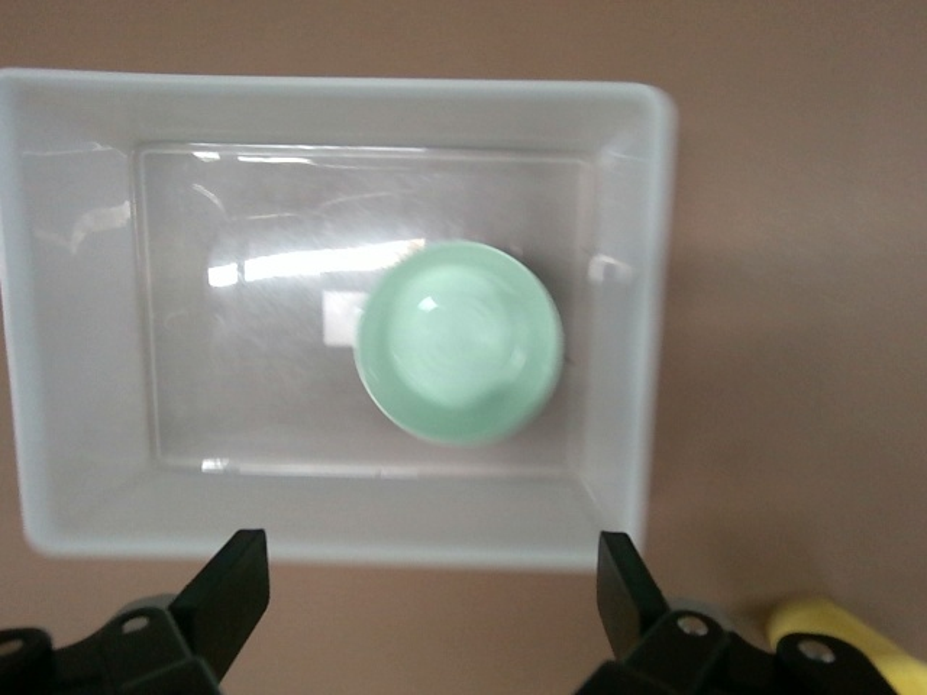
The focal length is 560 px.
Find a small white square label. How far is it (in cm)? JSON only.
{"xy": [344, 314], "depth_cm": 37.1}
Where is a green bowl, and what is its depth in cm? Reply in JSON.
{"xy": [462, 342], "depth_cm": 37.4}
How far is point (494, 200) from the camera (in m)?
0.36
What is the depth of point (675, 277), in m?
0.37
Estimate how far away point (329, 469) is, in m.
0.39
